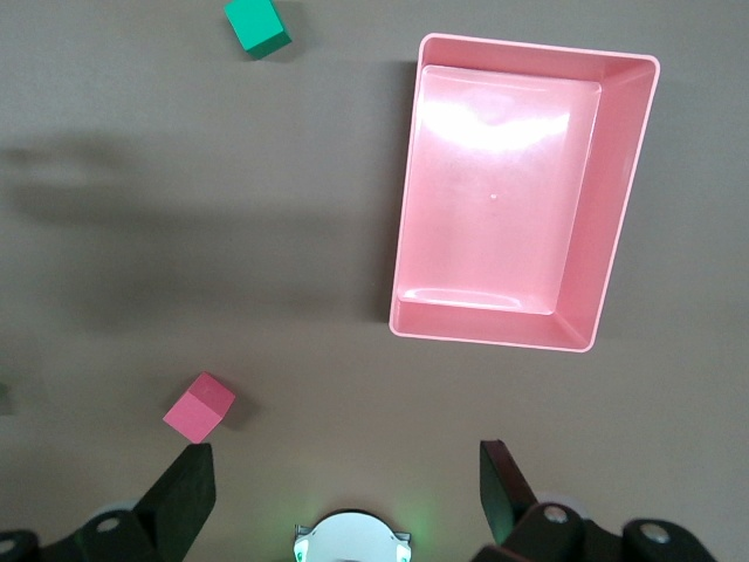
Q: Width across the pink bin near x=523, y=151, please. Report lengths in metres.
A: 0.255
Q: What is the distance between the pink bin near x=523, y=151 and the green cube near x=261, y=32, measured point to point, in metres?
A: 0.336
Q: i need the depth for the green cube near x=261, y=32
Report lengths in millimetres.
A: 487
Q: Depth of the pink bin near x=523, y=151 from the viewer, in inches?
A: 22.3
